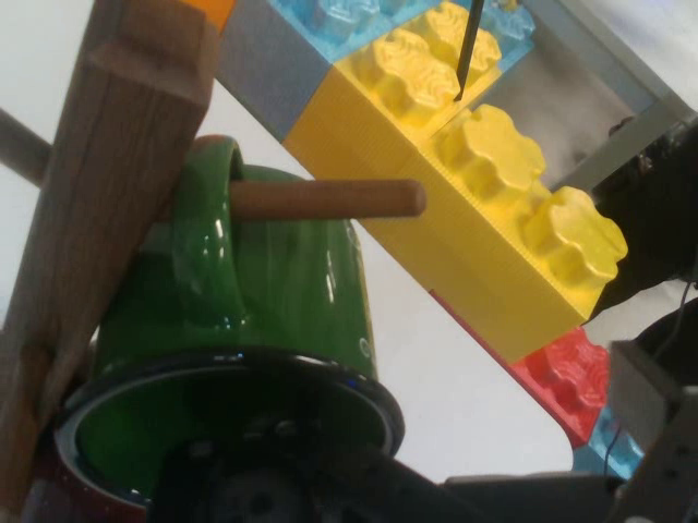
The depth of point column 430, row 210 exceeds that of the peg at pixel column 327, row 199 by 72 cm.
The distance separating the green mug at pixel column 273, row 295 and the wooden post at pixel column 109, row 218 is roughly 4 cm.
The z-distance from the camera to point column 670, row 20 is 136 cm.
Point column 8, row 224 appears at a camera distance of 42 cm.
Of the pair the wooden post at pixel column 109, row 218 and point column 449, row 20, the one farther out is point column 449, row 20.
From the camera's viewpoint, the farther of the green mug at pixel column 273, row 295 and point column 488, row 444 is point column 488, row 444.
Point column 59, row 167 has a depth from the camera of 13 cm.
